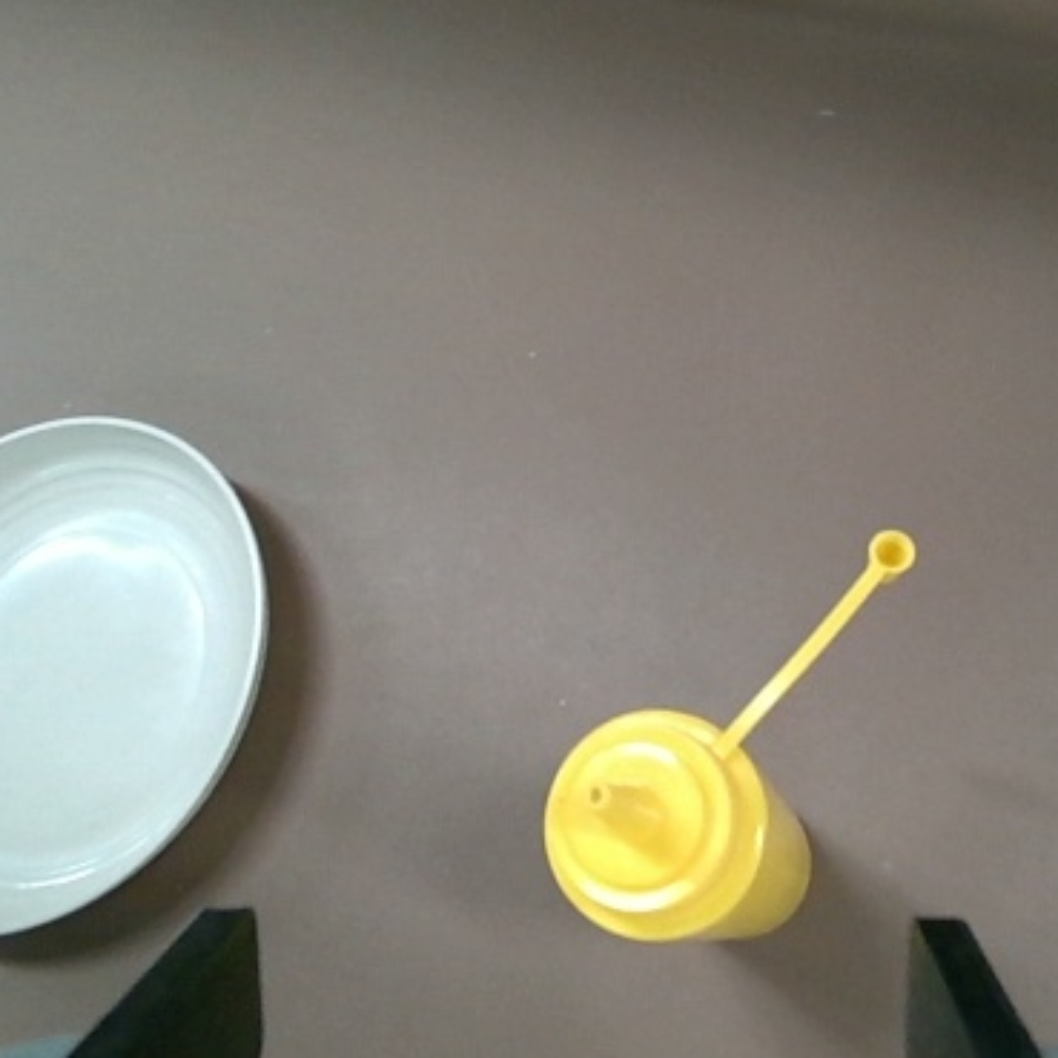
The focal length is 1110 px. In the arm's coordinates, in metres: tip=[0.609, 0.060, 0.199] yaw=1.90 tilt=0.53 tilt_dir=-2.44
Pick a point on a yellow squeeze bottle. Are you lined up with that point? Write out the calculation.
Yellow squeeze bottle: pixel (675, 841)
Going straight down, the gripper lands at: (691, 951)
Gap right in the image ~ 0.003 m
Gap up in the image ~ 0.020 m
Image right, in the arm's axes = (cos(yaw), sin(yaw)) = (cos(1.90), sin(1.90)) = (-0.323, 0.946)
Image up, in the arm's axes = (-sin(yaw), cos(yaw)) = (-0.946, -0.323)
Move = gap right * image right + gap up * image up = 0.003 * (-0.323, 0.946) + 0.020 * (-0.946, -0.323) = (-0.020, -0.004) m
Goal = tip + move = (0.609, 0.060) + (-0.020, -0.004) = (0.589, 0.056) m
Distance to move = sqrt((-0.020)**2 + (-0.004)**2) = 0.02040 m
Lined up (within 0.02 m)? 0.02040 >= 0.02, so no
